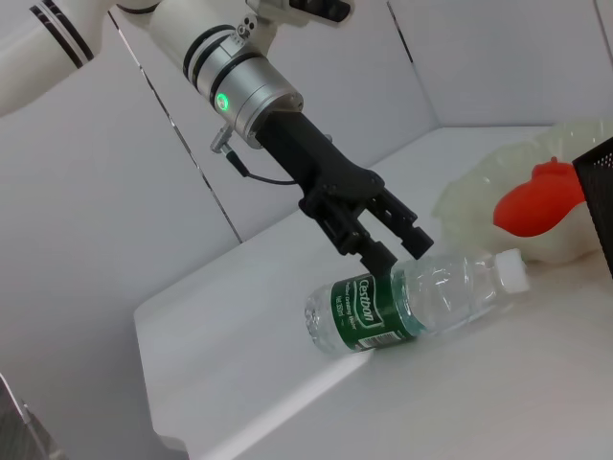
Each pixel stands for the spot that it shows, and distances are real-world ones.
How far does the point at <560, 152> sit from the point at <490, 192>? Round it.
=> Approximately 8 centimeters.
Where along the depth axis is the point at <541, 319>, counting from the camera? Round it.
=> Approximately 42 centimeters.
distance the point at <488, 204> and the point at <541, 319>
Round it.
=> Approximately 17 centimeters.
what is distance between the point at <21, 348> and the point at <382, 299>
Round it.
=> Approximately 65 centimeters.
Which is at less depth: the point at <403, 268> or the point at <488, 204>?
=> The point at <403, 268>.
